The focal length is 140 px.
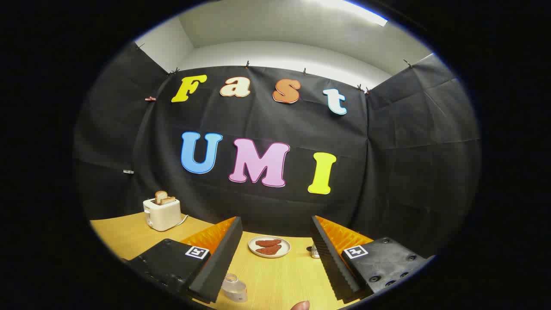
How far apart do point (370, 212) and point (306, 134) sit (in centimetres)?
71.8

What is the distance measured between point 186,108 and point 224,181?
72.9 cm

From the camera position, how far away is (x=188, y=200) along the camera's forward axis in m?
0.785

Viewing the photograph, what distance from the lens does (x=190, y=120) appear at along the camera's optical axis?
848 millimetres

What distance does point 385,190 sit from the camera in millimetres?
674

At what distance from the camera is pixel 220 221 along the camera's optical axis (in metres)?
0.774

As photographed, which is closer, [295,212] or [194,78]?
[295,212]

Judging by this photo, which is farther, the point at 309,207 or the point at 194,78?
the point at 194,78

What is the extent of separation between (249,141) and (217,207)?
0.518m

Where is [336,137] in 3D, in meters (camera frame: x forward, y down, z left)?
(0.861, -0.176, -0.374)

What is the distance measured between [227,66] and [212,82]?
0.226m

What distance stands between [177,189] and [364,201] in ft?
4.208

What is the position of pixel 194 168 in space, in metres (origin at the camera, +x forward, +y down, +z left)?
(0.812, 0.060, 0.556)

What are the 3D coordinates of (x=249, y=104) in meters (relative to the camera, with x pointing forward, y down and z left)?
(0.866, -0.430, 0.200)

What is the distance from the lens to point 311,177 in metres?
0.823

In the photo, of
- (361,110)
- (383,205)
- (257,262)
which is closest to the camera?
(257,262)

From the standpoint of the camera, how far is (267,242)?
536 mm

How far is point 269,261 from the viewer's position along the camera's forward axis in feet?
1.302

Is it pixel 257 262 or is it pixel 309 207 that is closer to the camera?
pixel 257 262

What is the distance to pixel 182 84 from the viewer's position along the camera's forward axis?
0.884 metres

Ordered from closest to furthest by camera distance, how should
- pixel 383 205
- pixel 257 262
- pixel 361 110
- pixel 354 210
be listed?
pixel 257 262 → pixel 383 205 → pixel 354 210 → pixel 361 110

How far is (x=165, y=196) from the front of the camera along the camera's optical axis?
55.2cm

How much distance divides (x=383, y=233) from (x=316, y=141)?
0.800m
